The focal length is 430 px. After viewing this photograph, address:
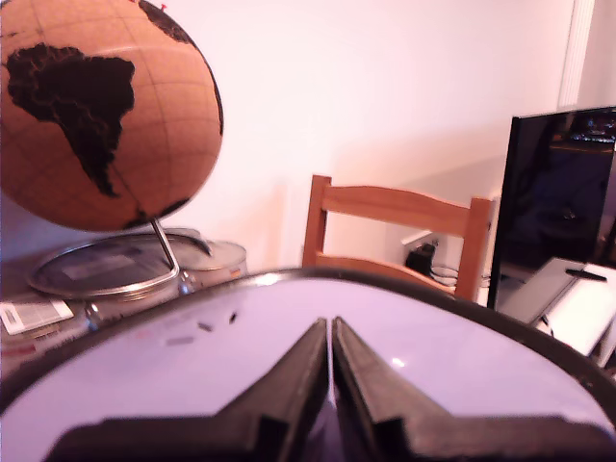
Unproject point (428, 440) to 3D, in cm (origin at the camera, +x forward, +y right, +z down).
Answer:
(5.3, 1.4, 2.6)

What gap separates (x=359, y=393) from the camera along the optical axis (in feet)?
0.284

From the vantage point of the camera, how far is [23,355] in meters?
0.378

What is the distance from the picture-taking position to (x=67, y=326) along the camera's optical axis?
401 millimetres

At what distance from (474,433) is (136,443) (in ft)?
0.138

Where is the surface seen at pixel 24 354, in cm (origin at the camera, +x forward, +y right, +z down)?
(37.9, -24.8, 10.8)

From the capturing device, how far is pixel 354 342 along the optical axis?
112mm

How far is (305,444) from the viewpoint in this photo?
0.289 feet

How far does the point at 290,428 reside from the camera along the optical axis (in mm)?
75

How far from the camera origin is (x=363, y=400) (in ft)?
0.275

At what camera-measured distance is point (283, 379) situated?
9.3cm

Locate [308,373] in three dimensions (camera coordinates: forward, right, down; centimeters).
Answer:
(9.5, -0.1, 3.2)

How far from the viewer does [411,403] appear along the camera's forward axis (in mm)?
82
